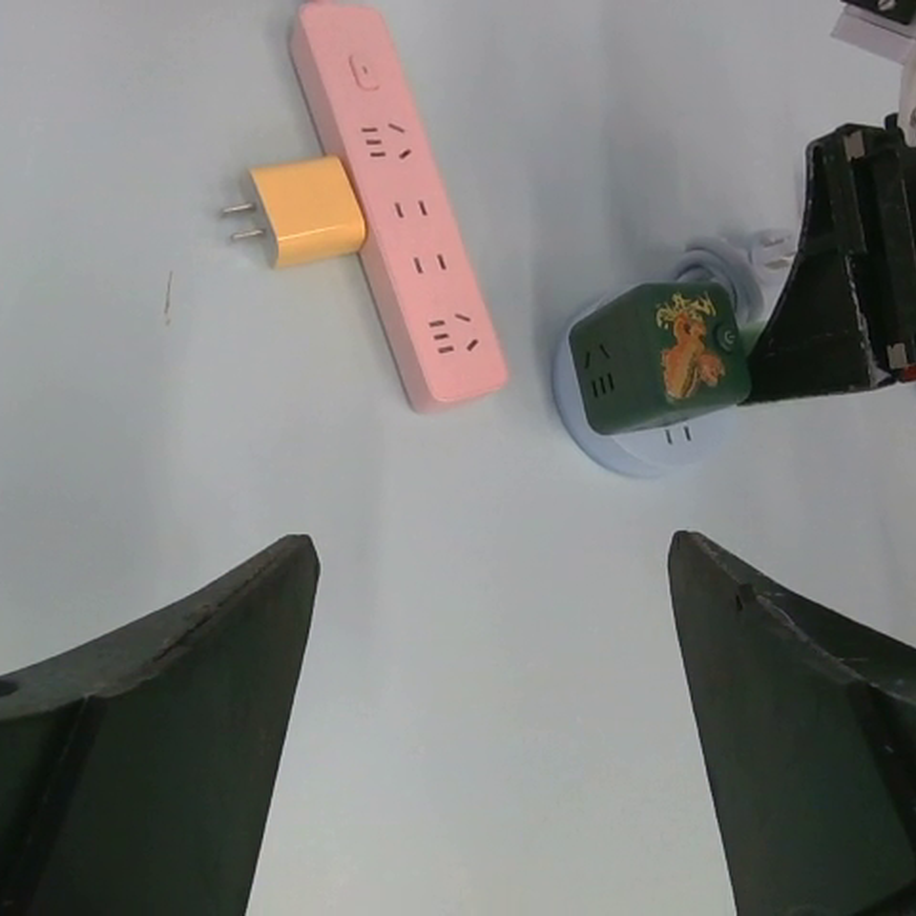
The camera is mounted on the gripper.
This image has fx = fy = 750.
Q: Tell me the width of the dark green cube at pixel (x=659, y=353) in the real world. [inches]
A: 3.2 inches wide.
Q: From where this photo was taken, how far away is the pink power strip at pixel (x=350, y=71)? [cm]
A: Looks like 35.6 centimetres.
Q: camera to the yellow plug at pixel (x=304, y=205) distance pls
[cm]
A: Roughly 33.5 centimetres from the viewpoint.
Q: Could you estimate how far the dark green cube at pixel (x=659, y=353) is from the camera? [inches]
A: Close to 12.5 inches.
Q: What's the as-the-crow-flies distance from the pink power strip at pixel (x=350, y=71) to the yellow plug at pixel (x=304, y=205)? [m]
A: 0.077 metres or so.
